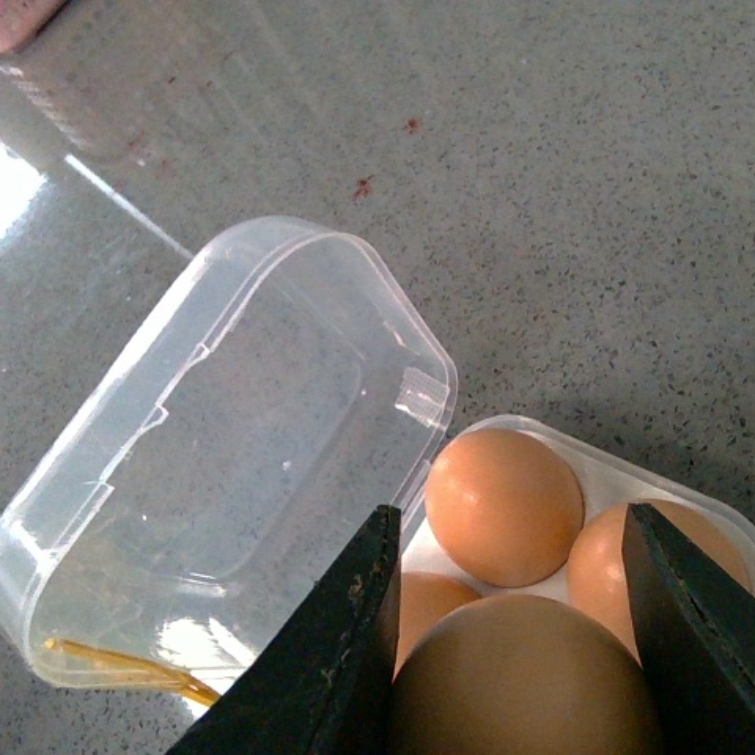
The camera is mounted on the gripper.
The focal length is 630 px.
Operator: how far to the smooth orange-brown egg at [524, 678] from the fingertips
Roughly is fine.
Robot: About 1 inch from the smooth orange-brown egg at [524, 678].
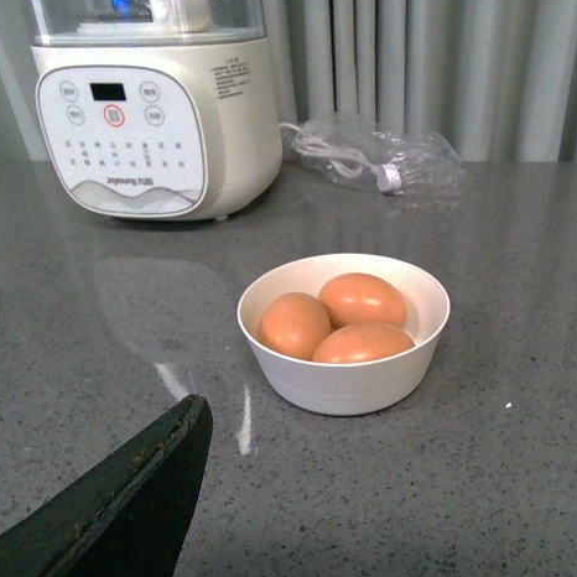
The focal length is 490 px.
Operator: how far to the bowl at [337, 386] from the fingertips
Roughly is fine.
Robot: About 5 inches from the bowl at [337, 386].
